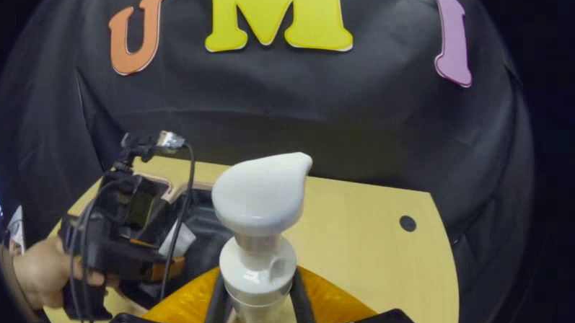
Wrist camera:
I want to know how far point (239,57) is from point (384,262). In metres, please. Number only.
0.634
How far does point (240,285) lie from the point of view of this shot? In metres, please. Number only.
0.098
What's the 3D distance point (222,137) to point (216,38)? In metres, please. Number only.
0.321
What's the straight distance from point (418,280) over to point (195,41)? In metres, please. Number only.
0.822
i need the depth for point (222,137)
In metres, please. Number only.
0.668
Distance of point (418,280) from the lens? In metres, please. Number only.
0.366
